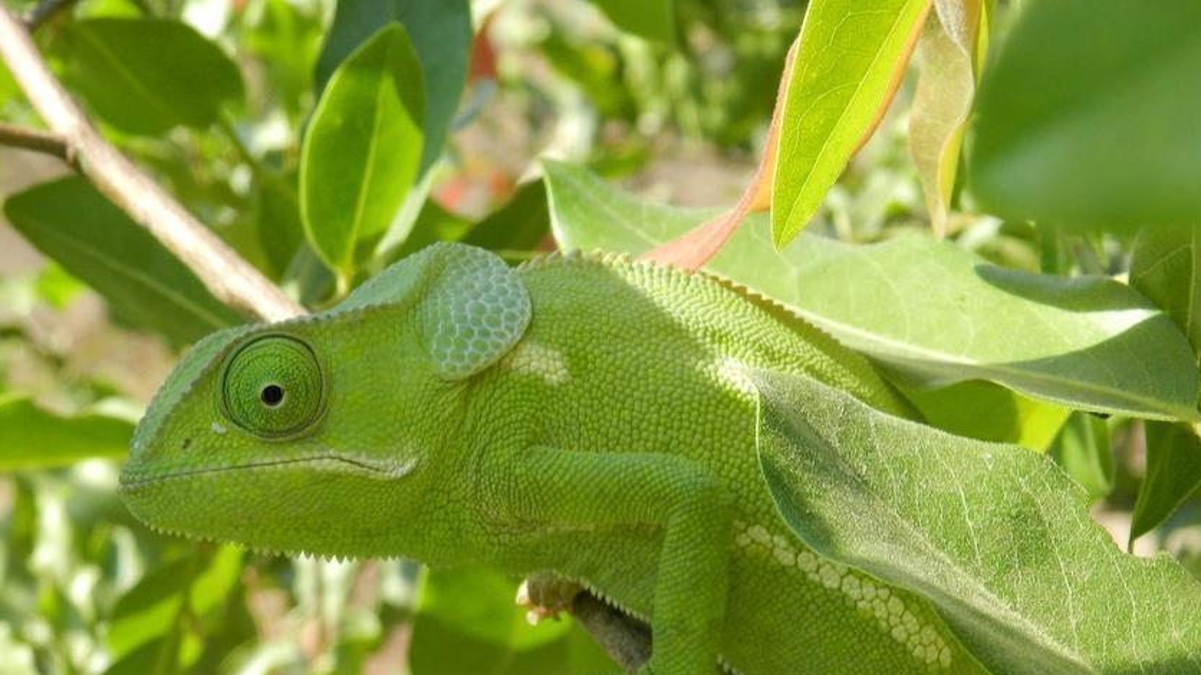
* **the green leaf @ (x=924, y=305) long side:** 2.6 inches.
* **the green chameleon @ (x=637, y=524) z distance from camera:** 10.3 inches.
